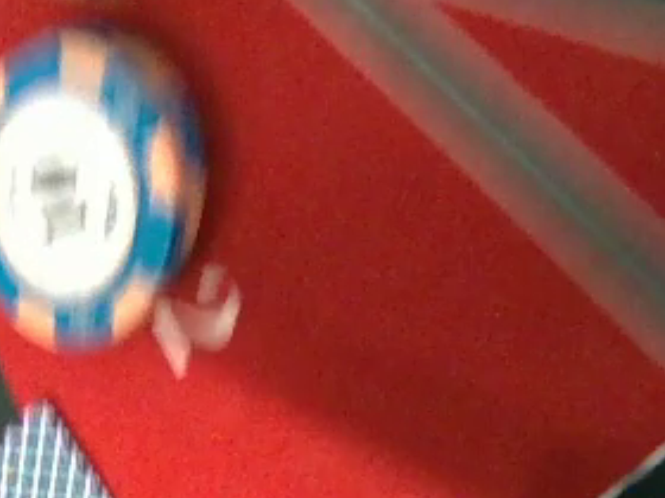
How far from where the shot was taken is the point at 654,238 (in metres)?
0.101

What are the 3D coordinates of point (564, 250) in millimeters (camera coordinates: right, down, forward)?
(24, 0, 105)

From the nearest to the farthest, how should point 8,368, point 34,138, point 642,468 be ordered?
point 642,468 → point 34,138 → point 8,368

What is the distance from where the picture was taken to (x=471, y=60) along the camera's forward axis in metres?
0.108

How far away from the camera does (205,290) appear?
127 millimetres

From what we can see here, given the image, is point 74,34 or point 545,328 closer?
point 545,328

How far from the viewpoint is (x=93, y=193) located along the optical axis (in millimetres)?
121

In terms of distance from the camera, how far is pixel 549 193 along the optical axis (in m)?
0.105

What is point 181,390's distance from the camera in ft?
0.428

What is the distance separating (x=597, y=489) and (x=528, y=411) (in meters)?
0.011

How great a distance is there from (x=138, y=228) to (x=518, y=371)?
0.049m

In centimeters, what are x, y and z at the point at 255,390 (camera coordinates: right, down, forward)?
(-1.0, 1.9, 12.5)

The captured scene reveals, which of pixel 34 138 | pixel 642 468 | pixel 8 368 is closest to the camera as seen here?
pixel 642 468

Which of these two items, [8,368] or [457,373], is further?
[8,368]

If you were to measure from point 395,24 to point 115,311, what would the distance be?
0.165 ft

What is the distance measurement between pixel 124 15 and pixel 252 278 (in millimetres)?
41

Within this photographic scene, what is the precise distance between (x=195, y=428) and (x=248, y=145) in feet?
0.133

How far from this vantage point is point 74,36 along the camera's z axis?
0.123 m

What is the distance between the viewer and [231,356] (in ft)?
0.414

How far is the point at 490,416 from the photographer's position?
4.35 inches

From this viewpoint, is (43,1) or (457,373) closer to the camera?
(457,373)

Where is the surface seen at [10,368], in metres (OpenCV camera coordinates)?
(-0.053, 0.020, 0.147)

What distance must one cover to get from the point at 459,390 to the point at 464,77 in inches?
1.40
